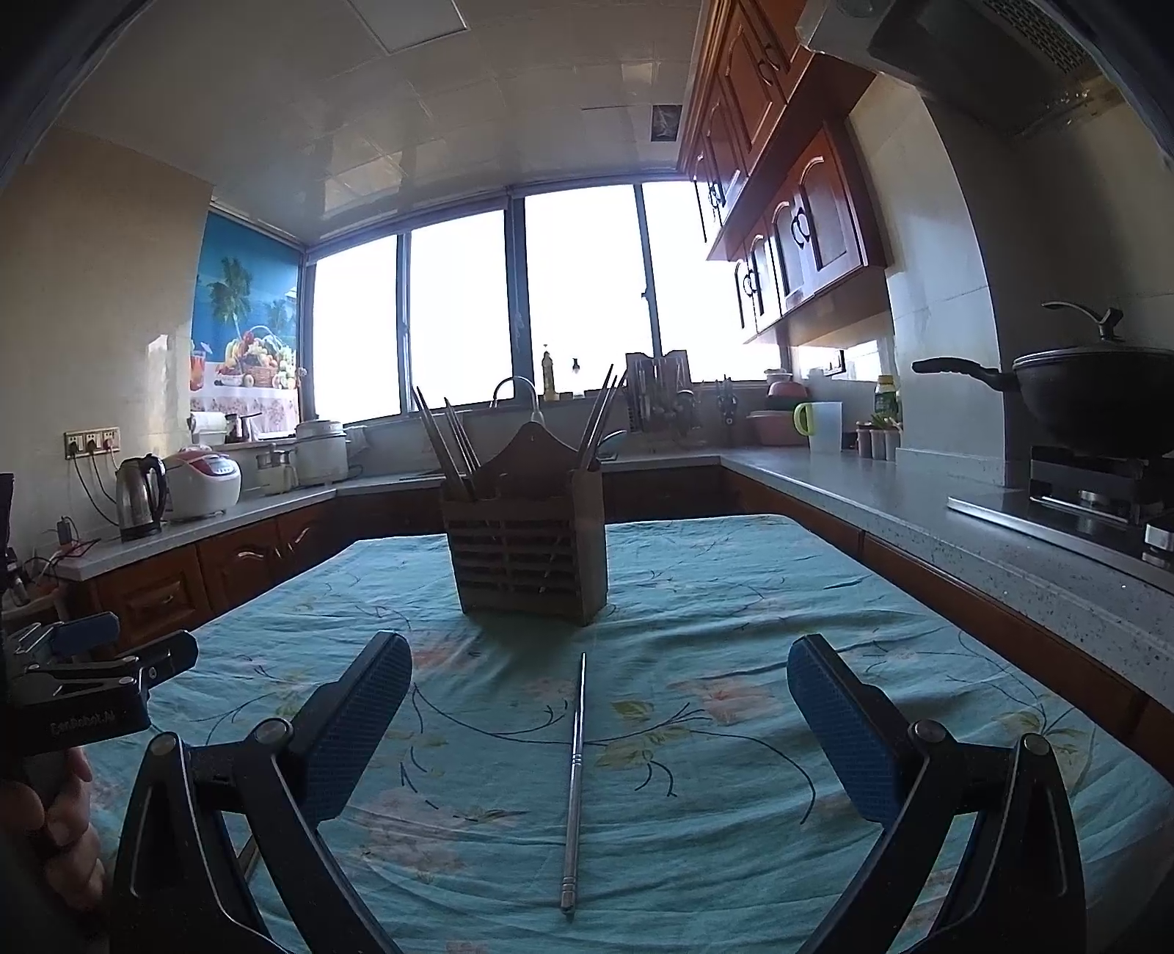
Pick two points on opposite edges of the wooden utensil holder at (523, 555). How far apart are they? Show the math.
True size ~ 11.3 cm
Edge pixels: (521, 495), (545, 615)
Size in the image = sqrt((545 - 521)**2 + (615 - 495)**2) = 122 px
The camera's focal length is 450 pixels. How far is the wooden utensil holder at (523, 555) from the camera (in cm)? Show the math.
Depth = focal length * true size / size in the image = 450 * 11.3 / 122 = 41.7 cm
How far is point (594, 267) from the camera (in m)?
2.054
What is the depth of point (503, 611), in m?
0.431
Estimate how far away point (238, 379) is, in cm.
162.4
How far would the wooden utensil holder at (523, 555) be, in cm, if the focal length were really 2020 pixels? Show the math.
Depth = focal length * true size / size in the image = 2020 * 11.3 / 122 = 187.1 cm
